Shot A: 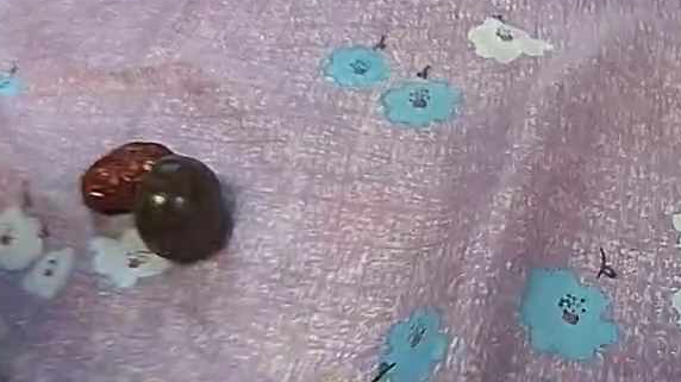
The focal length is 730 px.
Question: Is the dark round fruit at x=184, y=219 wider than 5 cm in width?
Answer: no

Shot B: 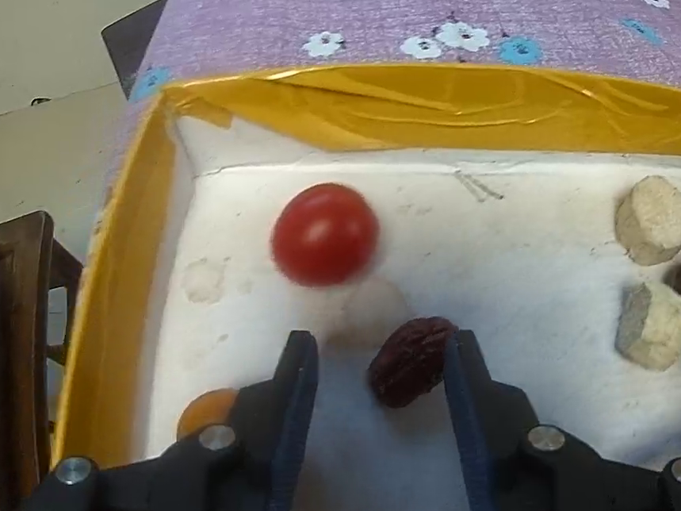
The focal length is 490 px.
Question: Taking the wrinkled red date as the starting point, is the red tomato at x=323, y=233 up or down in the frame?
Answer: up

